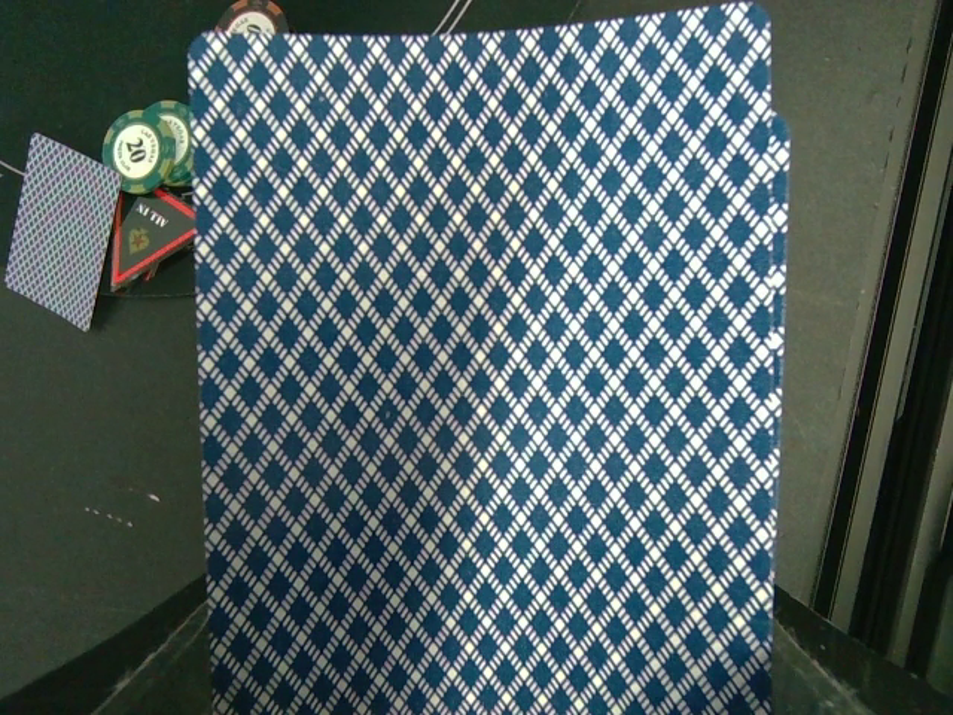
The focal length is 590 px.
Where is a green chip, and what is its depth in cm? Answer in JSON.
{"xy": [140, 140], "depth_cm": 27.9}
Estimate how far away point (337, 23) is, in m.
0.280
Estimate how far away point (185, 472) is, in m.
0.297
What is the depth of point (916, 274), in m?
0.244
